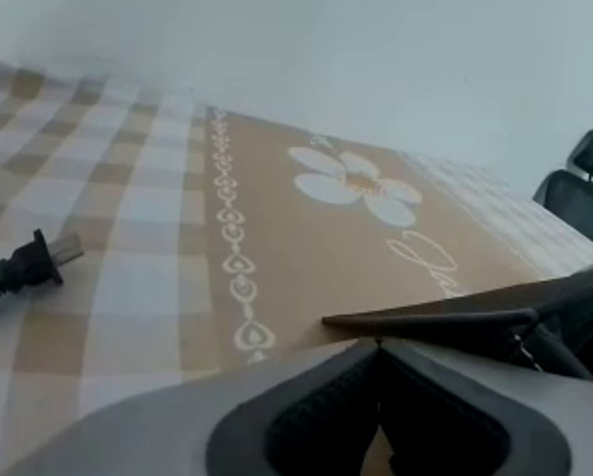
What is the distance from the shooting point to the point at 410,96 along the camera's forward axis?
476 mm

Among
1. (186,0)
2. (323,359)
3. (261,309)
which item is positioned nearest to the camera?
(323,359)

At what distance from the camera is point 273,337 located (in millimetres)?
156

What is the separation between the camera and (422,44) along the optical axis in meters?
0.415

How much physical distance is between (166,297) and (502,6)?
2.294 ft

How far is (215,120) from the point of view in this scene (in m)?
0.378

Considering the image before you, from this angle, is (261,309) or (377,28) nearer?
(261,309)

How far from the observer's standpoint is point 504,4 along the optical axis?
1.254ft

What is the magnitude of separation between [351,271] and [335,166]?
191 mm

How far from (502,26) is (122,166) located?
0.680 metres

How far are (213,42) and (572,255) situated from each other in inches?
24.22

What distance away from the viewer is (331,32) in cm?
37.6

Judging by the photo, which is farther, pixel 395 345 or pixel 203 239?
pixel 203 239

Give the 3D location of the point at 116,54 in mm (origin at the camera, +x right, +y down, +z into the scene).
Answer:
(-243, -219, 330)

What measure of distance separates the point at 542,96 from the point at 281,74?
703 millimetres

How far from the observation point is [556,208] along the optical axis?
0.826 m

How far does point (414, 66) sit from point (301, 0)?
0.756 ft

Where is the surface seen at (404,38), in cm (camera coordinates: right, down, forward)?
(16.6, -32.9, 40.2)

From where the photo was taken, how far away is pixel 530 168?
0.736 m

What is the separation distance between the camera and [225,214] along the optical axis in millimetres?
229

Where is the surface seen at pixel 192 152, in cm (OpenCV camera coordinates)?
(-10.6, -8.2, 29.3)

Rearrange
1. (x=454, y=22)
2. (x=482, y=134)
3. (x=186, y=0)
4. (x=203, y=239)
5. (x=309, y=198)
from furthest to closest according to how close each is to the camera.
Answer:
1. (x=482, y=134)
2. (x=454, y=22)
3. (x=186, y=0)
4. (x=309, y=198)
5. (x=203, y=239)

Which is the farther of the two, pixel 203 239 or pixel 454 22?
pixel 454 22
